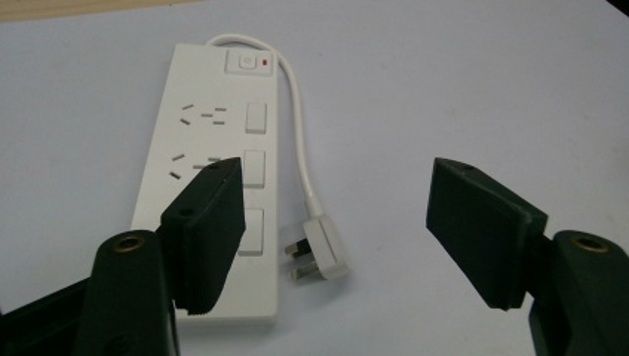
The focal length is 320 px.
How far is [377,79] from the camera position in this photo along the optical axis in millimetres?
314

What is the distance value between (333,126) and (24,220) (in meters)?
0.223

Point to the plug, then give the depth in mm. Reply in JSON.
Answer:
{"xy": [319, 257], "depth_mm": 185}

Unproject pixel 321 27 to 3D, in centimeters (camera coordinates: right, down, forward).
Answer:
(0.9, -16.0, 34.2)

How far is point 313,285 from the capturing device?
206 millimetres

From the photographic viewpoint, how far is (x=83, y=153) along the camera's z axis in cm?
22.9

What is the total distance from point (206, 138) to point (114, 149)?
0.241 feet

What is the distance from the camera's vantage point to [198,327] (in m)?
0.182

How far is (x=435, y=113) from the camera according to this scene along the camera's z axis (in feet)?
0.991

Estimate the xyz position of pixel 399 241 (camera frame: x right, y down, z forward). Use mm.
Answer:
(62, 46, 230)

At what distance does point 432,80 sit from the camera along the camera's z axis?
0.326 meters

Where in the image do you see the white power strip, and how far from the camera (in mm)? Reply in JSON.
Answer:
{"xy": [196, 144], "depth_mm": 218}

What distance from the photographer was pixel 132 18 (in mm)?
305

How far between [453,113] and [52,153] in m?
0.331

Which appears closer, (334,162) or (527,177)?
(334,162)

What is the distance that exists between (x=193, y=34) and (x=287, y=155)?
0.162m

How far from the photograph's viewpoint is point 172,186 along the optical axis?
0.658 feet

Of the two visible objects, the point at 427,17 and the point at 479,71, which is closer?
the point at 479,71

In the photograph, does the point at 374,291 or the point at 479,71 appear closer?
the point at 374,291

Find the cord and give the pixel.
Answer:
(298, 126)
